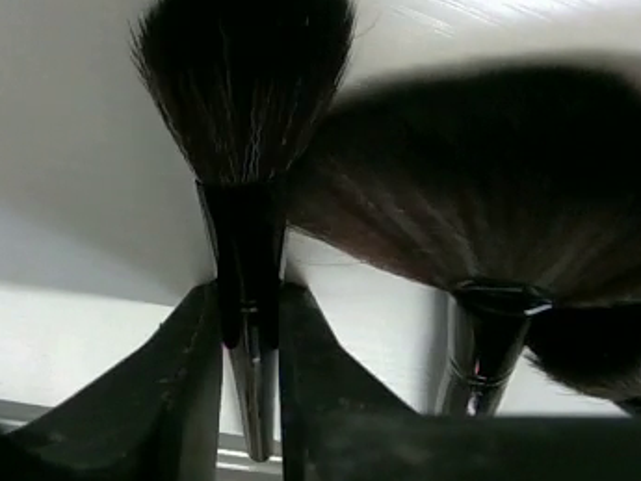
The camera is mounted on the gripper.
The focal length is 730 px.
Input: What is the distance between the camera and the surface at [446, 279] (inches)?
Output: About 5 in
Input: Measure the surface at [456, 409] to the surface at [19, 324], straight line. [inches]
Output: About 4 in
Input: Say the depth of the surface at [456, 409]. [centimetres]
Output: About 17 cm
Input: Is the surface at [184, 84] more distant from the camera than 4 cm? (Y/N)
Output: Y
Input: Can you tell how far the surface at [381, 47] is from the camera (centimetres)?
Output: About 9 cm
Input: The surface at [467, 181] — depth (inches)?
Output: About 4 in
